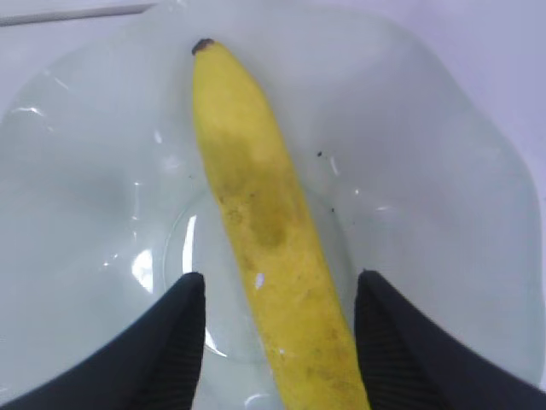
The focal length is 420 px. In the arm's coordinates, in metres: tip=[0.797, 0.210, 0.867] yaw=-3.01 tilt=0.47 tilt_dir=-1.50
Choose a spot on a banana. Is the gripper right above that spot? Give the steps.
Banana: at (305, 335)
Going straight down, the gripper lands at: (277, 283)
Offset right in the image: about 0.012 m
Offset up in the image: about -0.020 m
Image right, in the arm's axes = (cos(yaw), sin(yaw)) = (cos(-3.01), sin(-3.01)) = (-0.991, -0.131)
Image up, in the arm's axes = (-sin(yaw), cos(yaw)) = (0.131, -0.991)
Move = offset right * image right + offset up * image up = 0.012 * (-0.991, -0.131) + (-0.020) * (0.131, -0.991) = (-0.015, 0.018) m
New position = tip + move = (0.797, 0.210) + (-0.015, 0.018) = (0.782, 0.228) m
Length of the move = sqrt((-0.015)^2 + 0.018^2) = 0.023 m
Lined up (within 0.02 m)? 0.023 >= 0.02, so no
